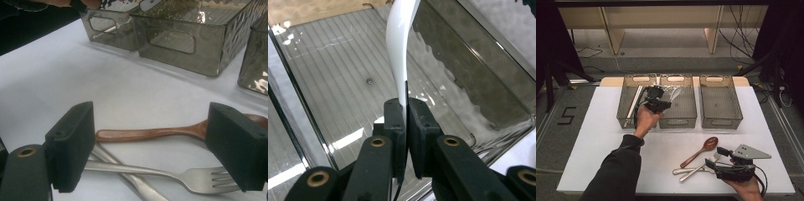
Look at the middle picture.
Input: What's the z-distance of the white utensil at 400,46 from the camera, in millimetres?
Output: 97 millimetres
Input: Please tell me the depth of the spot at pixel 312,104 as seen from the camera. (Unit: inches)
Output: 7.5 inches
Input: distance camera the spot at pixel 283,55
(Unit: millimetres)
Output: 206 millimetres
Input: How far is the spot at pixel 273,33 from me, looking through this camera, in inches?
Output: 8.4 inches
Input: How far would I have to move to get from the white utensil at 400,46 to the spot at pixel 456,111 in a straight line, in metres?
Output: 0.155 metres
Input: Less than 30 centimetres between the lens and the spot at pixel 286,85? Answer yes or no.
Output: Yes
